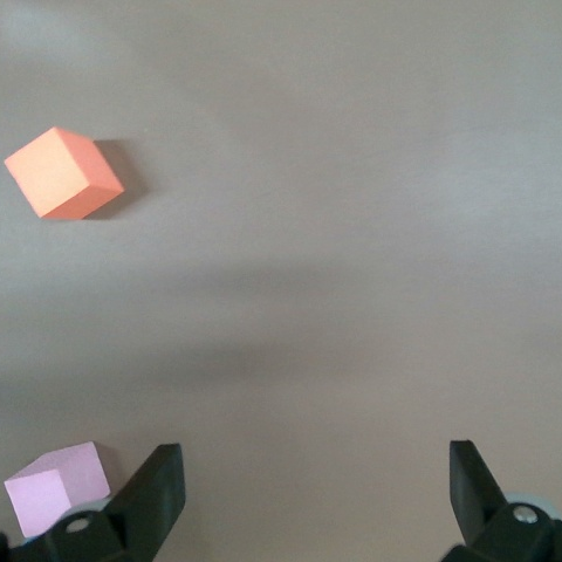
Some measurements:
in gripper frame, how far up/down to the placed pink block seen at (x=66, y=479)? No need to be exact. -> 17 centimeters down.
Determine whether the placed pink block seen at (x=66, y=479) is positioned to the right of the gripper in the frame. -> No.
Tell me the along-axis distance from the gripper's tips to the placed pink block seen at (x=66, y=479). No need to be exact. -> Roughly 27 centimeters.
